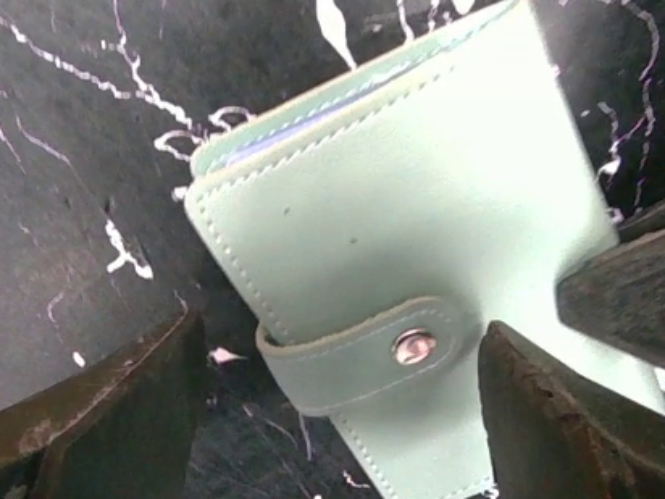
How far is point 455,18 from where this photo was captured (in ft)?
0.467

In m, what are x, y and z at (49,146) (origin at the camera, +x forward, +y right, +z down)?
(0.148, -0.060, -0.022)

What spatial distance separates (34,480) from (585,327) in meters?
0.113

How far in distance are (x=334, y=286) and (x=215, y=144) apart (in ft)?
0.128

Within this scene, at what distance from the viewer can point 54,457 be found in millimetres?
79

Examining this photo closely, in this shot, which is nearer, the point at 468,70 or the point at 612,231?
the point at 468,70

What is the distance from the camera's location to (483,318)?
0.505ft

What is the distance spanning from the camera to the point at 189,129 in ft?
0.488

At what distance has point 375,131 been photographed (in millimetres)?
134

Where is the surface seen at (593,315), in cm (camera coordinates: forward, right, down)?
(14.4, 5.4, 1.4)

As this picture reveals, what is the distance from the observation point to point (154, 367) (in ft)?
0.386

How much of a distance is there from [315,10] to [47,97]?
58 mm

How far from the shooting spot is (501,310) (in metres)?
0.154

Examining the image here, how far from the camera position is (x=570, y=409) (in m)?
0.094

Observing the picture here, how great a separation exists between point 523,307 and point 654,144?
0.048 metres

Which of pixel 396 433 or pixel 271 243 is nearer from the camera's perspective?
pixel 271 243
